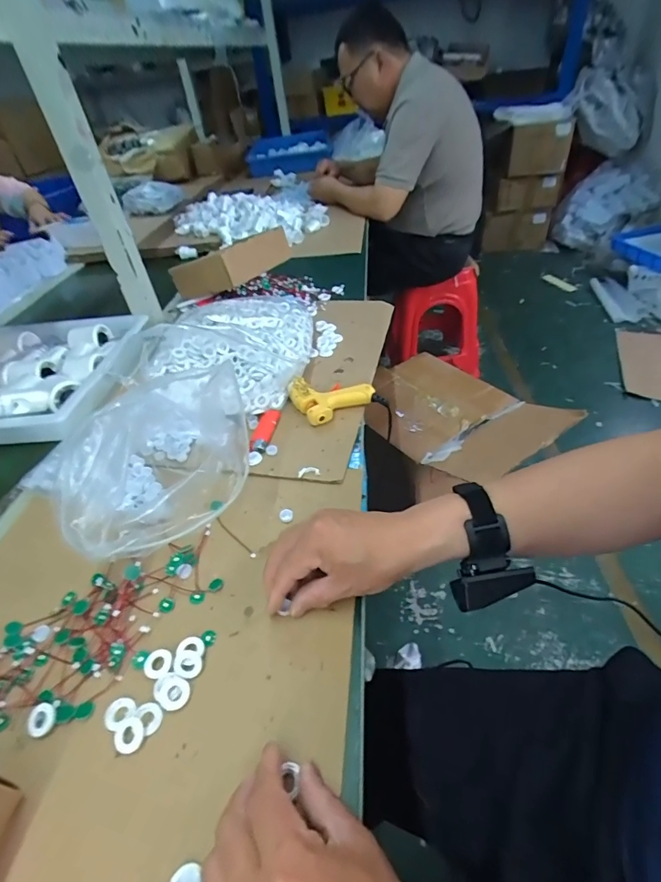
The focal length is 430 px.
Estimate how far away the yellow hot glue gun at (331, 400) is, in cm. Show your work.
Edge pixels: (288, 393), (372, 401)
True size ≈ 12.2 cm
Apparent size = √((372 - 288)² + (401 - 393)²) = 84 px
Depth = focal length · true size / apparent size = 430 · 12.2 / 84 = 62.5 cm
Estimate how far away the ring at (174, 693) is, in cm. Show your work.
Edge pixels: (172, 674), (172, 712)
True size ≈ 3.1 cm
Apparent size = 712 - 674 = 38 px
Depth = focal length · true size / apparent size = 430 · 3.1 / 38 = 35.1 cm
